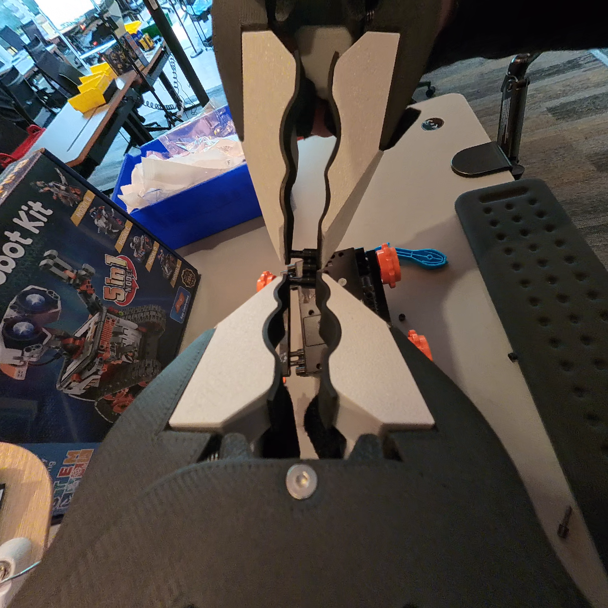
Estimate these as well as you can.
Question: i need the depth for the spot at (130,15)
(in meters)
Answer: 3.534 meters.

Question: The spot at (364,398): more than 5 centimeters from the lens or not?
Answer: Yes.

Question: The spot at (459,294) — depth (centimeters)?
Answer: 29.9 centimeters.

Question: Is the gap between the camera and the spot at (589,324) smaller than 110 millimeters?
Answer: No.

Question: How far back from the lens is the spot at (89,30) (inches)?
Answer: 78.8 inches.

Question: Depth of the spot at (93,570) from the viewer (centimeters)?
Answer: 3.9 centimeters.

